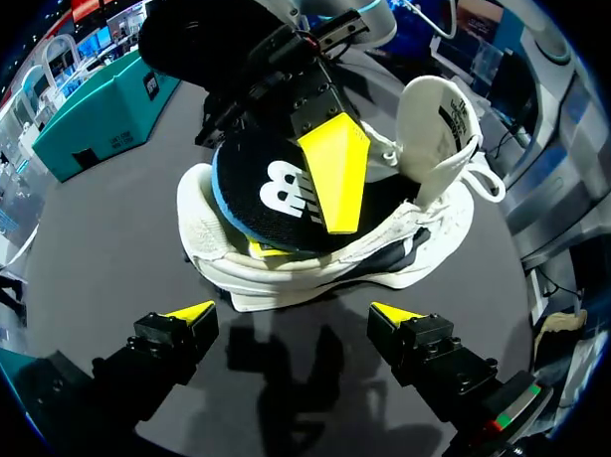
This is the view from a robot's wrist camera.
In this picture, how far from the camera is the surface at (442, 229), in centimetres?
16.4 cm
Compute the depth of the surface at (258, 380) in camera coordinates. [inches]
5.8 in
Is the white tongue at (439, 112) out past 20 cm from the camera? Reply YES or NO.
NO
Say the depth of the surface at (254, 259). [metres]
0.104 m
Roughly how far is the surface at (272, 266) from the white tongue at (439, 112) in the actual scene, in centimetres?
12.9 cm
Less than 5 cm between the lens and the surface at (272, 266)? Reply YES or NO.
NO
